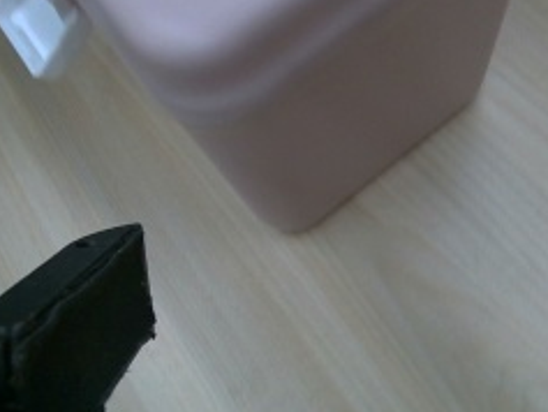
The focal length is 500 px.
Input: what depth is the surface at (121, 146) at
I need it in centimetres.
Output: 30.9 centimeters
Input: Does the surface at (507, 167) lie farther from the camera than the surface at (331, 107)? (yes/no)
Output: yes
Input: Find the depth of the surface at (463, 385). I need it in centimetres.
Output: 22.1 centimeters
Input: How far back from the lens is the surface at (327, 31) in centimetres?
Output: 13.9 centimeters
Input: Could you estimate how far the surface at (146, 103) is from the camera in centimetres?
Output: 31.6 centimeters
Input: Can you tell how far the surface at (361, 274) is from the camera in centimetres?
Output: 25.0 centimeters
